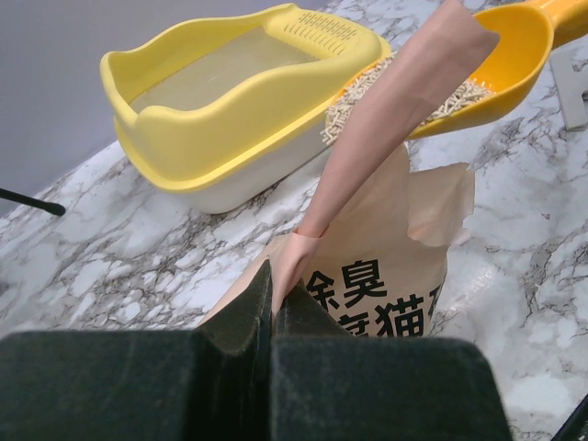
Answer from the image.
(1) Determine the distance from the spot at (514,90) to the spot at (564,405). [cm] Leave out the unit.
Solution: 24.9
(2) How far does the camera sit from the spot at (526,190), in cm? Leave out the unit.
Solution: 38.9
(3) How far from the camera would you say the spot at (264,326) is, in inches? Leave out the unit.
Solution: 3.3
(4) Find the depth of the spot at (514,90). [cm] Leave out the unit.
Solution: 17.6
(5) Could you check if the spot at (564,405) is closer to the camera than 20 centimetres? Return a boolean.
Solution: False
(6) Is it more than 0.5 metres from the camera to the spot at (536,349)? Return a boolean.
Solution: False
